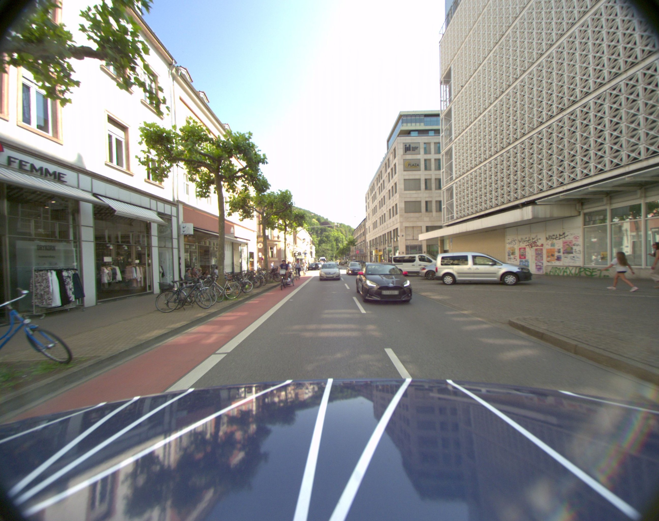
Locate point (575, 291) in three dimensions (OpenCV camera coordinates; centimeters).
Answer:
(965, 113, 911)

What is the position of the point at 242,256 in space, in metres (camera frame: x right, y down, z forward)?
(-9.94, -0.76, 26.17)

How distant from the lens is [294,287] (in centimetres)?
1583

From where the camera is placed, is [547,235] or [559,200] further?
[547,235]

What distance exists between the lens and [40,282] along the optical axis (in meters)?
7.12

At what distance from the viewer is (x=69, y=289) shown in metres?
7.84

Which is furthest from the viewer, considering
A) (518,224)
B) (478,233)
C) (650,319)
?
(478,233)

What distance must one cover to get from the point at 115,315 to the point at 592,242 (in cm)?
2299

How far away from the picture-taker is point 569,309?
22.1ft

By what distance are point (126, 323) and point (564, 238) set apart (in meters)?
21.9

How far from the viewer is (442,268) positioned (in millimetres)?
12878

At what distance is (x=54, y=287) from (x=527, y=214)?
21578mm

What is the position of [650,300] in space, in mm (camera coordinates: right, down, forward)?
(10014, 1161, 7242)

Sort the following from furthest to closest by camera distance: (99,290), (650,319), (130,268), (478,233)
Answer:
(478,233)
(130,268)
(99,290)
(650,319)

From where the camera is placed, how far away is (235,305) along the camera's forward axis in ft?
29.9

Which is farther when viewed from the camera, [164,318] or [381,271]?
[381,271]

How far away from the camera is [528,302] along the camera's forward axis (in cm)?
794

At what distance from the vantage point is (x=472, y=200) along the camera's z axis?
70.3 feet

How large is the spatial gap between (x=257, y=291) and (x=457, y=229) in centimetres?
1813

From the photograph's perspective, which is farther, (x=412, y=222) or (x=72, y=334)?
(x=412, y=222)

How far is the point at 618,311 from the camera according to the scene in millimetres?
6165

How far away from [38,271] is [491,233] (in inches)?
1072

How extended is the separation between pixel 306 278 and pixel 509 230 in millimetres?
17709
